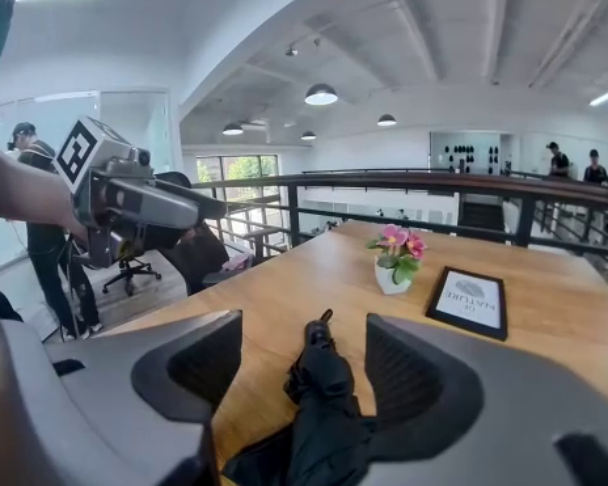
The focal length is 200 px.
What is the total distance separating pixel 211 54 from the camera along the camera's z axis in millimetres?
1389

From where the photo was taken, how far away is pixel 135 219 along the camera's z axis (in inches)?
5.78

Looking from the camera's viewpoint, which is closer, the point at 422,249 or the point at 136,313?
the point at 422,249

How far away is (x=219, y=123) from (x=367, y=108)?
4356 millimetres

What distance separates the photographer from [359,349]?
0.292 metres

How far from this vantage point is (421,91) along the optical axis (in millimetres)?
3969

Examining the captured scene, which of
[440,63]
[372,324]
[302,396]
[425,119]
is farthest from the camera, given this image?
[425,119]

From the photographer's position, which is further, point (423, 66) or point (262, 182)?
point (423, 66)

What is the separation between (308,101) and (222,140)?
11.342ft

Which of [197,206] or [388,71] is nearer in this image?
[197,206]

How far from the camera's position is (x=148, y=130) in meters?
2.250

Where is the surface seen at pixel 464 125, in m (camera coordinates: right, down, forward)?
(4.323, -3.027, 3.864)

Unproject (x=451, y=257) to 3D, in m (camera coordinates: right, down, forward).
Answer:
(0.437, 0.052, 0.516)

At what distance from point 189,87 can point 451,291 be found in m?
3.092

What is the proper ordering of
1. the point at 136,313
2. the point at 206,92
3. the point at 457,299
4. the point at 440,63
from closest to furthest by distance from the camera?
1. the point at 457,299
2. the point at 136,313
3. the point at 206,92
4. the point at 440,63

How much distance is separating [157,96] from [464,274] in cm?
351.1

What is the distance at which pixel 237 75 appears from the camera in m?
3.304

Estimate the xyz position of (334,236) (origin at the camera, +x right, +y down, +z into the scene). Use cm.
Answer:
(11.8, -2.4, 75.6)

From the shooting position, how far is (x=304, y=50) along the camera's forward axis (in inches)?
106.87

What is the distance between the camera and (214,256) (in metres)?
1.151

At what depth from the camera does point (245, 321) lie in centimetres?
36.3

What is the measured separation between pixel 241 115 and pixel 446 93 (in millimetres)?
5724

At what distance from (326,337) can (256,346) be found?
122mm
